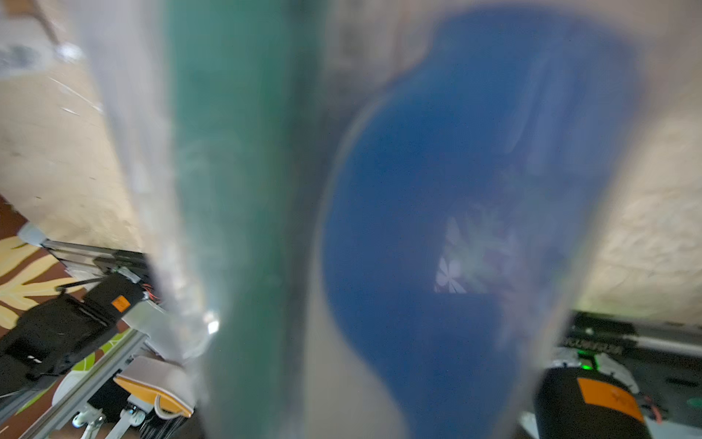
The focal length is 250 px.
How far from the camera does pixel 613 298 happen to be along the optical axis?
16.9 cm

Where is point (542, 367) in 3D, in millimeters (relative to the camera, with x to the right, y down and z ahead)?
(158, 114, 205)

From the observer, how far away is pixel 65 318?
13.38 inches

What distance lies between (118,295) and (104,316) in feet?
0.11

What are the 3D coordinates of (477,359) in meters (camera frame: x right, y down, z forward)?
(0.103, 0.106, 0.202)

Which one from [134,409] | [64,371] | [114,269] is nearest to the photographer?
[64,371]

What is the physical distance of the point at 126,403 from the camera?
97.8 centimetres

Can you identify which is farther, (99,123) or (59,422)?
(59,422)

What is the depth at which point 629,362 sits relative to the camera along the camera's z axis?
0.562 ft

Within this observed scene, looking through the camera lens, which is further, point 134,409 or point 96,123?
point 134,409

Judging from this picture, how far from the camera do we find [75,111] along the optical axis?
9.50 inches

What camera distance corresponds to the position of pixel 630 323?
6.88 inches

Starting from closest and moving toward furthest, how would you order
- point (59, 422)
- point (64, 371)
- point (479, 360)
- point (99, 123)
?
point (479, 360), point (99, 123), point (64, 371), point (59, 422)

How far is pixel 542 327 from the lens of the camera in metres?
0.19

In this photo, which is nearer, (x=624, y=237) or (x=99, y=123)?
(x=624, y=237)

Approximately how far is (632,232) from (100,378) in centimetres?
99.6

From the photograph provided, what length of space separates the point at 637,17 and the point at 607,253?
0.389ft

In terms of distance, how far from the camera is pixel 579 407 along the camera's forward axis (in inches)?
6.62

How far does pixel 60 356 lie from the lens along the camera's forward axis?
1.031 feet

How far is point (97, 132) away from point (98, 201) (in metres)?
0.14

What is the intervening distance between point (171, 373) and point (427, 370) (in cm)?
82.5

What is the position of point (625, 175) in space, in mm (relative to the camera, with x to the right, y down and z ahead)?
(145, -21, 132)

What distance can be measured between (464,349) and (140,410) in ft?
4.57
